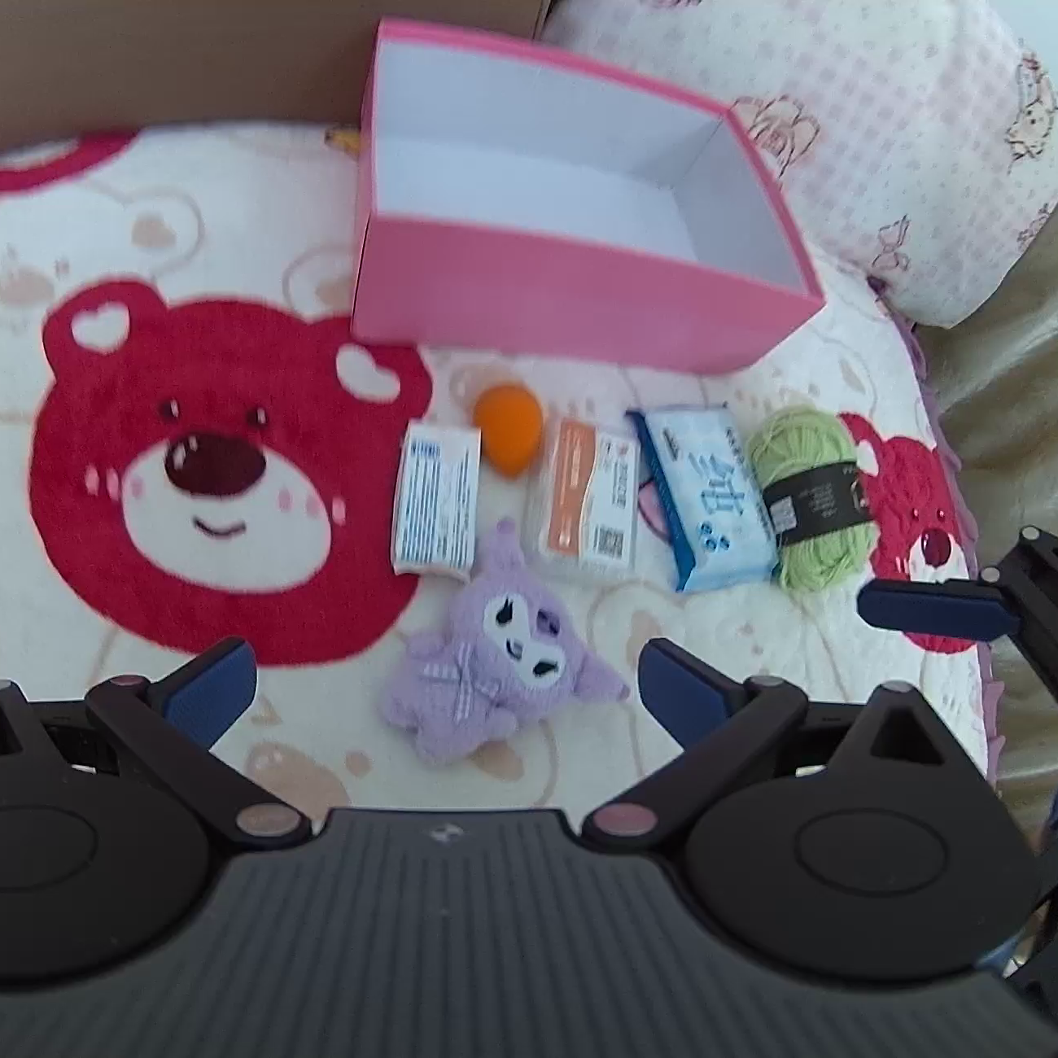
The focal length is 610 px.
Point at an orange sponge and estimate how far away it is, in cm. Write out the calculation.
Position in the image: (509, 428)
Edges: (498, 385), (525, 472)
Span in the image = sqrt((525 - 498)**2 + (472 - 385)**2) = 91 px
Physical span ~ 5.1 cm
Depth = focal length * physical span / span in the image = 610 * 5.1 / 91 = 34.2 cm
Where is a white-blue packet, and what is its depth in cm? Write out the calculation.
Position in the image: (437, 505)
Edges: (394, 497), (477, 503)
Span in the image = sqrt((477 - 394)**2 + (503 - 497)**2) = 83 px
Physical span ~ 4.3 cm
Depth = focal length * physical span / span in the image = 610 * 4.3 / 83 = 31.6 cm
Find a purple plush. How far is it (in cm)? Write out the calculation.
Position in the image: (494, 660)
Edges: (395, 726), (564, 608)
Span in the image = sqrt((564 - 395)**2 + (726 - 608)**2) = 206 px
Physical span ~ 10.0 cm
Depth = focal length * physical span / span in the image = 610 * 10.0 / 206 = 29.6 cm
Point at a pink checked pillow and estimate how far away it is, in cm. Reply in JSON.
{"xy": [884, 137], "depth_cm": 36.8}
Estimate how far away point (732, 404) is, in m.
0.41
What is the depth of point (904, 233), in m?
0.45
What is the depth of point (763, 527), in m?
0.35
